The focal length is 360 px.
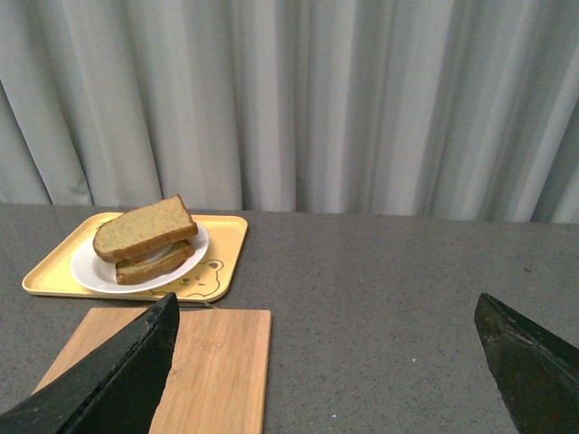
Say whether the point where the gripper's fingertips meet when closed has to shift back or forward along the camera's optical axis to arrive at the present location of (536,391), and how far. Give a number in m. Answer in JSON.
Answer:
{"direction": "back", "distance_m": 0.022}

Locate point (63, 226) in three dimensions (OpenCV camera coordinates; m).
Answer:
(-0.434, 0.010, 0.686)

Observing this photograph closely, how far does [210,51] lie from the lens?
578mm

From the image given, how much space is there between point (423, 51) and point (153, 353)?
63.1 centimetres

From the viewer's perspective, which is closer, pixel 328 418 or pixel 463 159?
pixel 328 418

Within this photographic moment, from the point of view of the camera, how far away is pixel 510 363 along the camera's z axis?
0.279ft

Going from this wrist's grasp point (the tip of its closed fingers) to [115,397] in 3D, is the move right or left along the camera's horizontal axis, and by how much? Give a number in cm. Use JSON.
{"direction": "left", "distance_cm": 4.2}

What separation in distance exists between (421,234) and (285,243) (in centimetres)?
24.9

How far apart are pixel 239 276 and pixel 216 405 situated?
0.23 meters

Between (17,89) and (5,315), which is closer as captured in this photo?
(5,315)

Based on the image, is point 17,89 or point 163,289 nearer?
point 163,289

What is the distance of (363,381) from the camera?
0.39 metres

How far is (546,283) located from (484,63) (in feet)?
1.20

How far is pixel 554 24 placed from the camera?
55.9 cm

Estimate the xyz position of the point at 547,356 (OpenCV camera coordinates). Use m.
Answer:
(0.054, 0.028, 0.075)

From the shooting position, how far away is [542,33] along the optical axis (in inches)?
22.19

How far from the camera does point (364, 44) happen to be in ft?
1.93

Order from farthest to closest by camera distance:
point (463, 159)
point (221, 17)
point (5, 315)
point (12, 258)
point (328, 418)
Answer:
point (463, 159) → point (12, 258) → point (221, 17) → point (5, 315) → point (328, 418)

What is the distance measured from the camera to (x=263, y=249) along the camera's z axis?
616mm

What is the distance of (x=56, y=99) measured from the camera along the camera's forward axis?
64.8 centimetres

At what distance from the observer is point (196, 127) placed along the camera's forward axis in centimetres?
63.6

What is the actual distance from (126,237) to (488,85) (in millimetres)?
627

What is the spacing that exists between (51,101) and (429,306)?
2.353 ft

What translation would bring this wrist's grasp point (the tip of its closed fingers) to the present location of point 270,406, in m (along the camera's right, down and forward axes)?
(-0.028, 0.168, 0.269)

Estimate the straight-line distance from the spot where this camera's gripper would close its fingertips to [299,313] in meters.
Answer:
0.39

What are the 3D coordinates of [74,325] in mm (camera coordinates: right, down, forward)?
(-282, 136, 467)

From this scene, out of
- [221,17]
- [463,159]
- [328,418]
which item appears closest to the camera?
[328,418]
